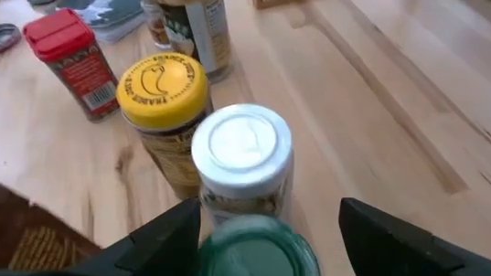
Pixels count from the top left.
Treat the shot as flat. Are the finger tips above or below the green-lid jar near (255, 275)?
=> Above.
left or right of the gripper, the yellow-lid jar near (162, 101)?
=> left
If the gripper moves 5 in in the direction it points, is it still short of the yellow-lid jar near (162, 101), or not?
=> No.
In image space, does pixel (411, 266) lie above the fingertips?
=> No.
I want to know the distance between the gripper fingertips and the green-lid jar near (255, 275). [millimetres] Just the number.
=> 30
